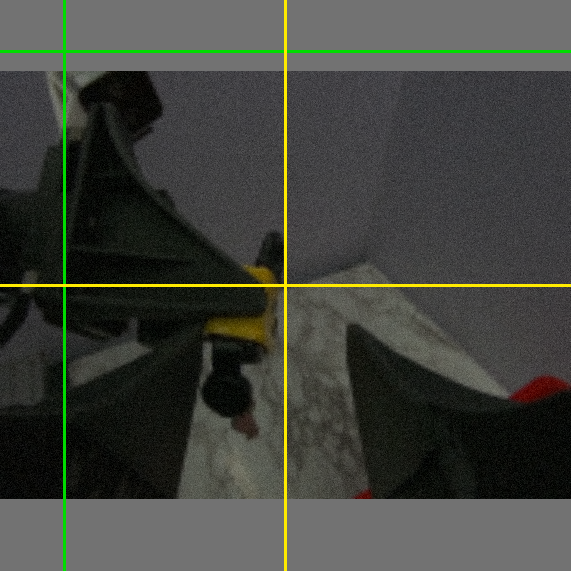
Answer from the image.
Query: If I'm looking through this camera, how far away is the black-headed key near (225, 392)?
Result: I'd estimate 146 mm.
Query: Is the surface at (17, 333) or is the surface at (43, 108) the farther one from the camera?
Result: The surface at (17, 333) is further away.
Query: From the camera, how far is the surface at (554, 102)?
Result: Looks like 460 mm.
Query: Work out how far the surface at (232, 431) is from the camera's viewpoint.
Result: Around 568 mm.
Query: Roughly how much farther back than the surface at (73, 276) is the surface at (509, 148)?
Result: By about 387 mm.
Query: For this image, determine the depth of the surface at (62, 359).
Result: Roughly 681 mm from the viewpoint.
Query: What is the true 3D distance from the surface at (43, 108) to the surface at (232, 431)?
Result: About 523 mm, straight-line.
